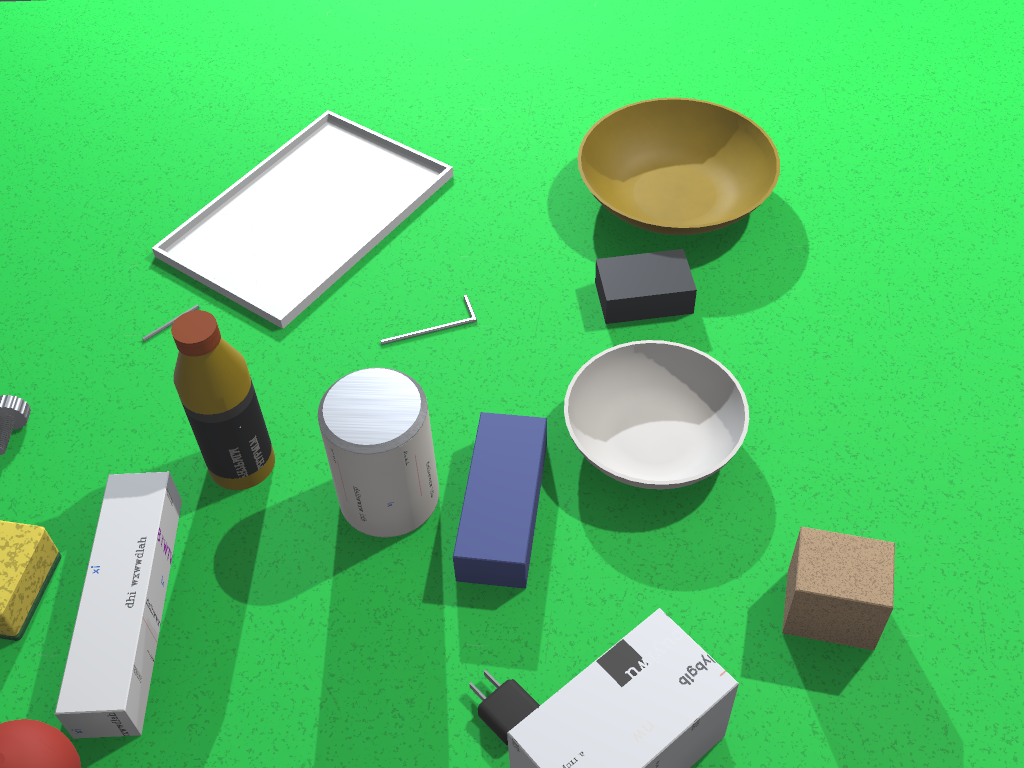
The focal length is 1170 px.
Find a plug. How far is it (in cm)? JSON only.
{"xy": [504, 706], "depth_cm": 74.5}
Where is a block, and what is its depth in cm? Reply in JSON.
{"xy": [645, 286], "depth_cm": 96.2}
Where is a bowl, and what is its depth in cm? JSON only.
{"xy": [656, 414], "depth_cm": 90.7}
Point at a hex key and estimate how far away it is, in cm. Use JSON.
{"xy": [436, 328], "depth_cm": 97.3}
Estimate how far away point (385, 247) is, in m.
1.04
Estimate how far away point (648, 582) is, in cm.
81.8
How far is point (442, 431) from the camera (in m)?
0.91
